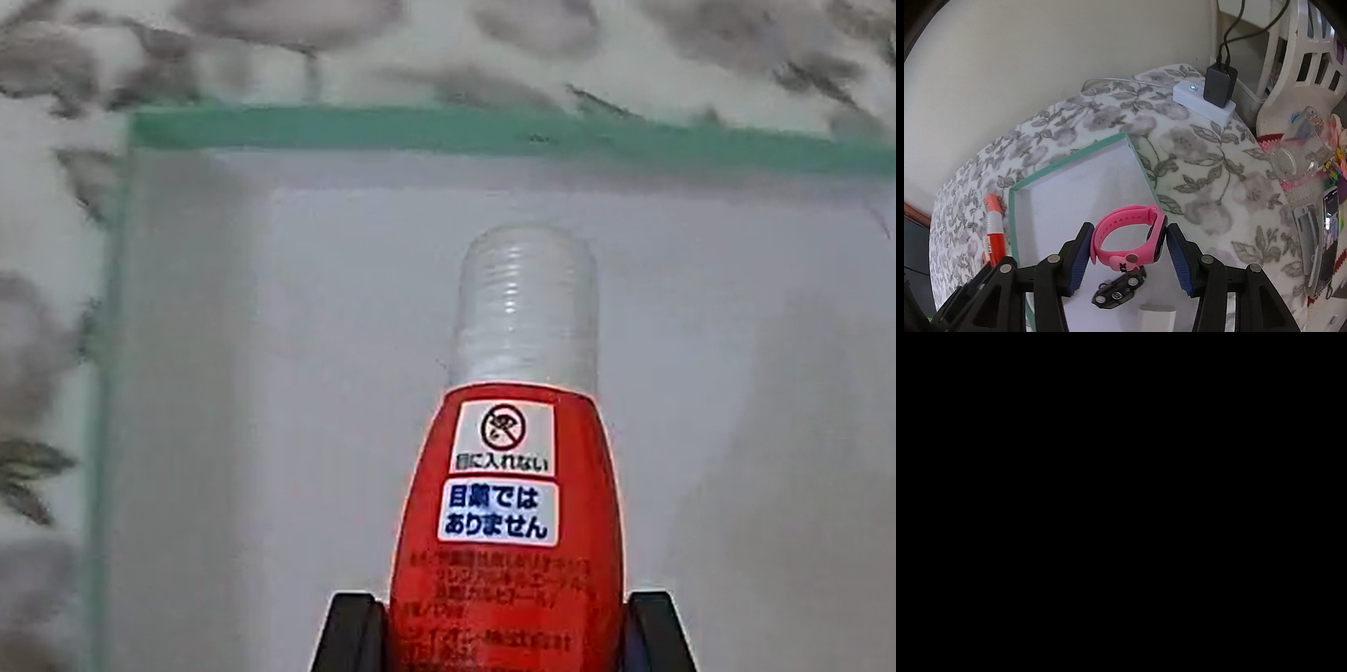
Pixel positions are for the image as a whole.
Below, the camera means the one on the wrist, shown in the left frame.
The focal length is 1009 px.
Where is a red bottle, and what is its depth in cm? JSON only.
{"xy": [497, 636], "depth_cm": 10.6}
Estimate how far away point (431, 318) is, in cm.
25.3
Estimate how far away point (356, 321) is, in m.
0.248
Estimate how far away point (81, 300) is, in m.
0.239
